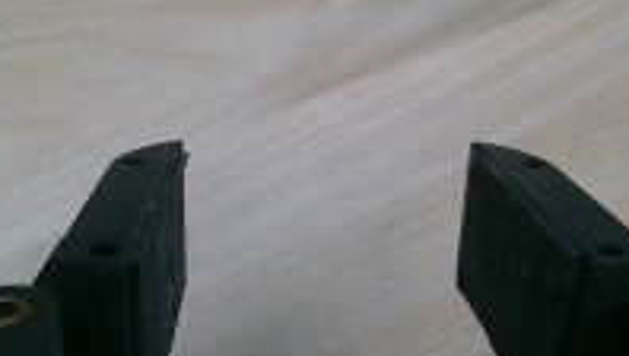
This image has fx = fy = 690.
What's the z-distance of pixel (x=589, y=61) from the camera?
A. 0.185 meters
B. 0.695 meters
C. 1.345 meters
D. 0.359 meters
A

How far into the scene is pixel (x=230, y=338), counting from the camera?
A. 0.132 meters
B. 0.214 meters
A

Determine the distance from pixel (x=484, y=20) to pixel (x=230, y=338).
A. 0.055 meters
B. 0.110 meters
B

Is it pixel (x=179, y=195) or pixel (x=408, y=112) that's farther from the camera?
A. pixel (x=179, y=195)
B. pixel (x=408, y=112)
B

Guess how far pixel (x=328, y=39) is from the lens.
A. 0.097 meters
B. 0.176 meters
B

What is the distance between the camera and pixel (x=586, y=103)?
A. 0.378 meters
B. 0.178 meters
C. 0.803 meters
B

